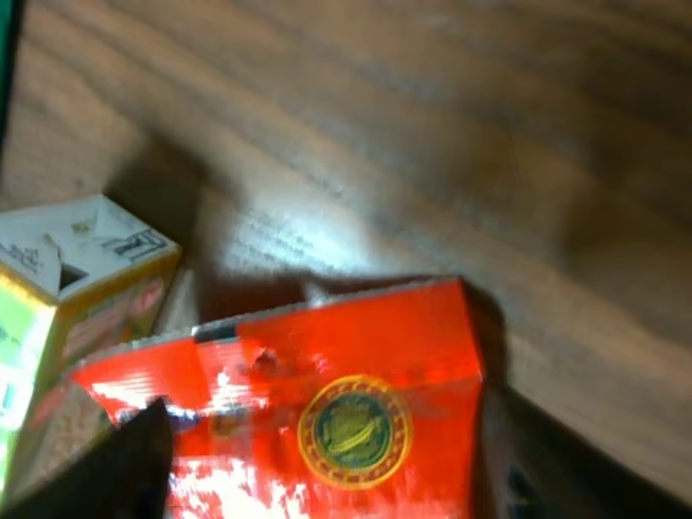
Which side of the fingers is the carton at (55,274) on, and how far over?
left by 6.7 cm
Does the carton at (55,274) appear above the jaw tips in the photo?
yes
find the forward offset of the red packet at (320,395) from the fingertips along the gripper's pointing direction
about 2.2 cm
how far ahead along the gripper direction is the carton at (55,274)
about 3.4 cm
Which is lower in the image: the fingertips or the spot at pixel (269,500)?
the spot at pixel (269,500)
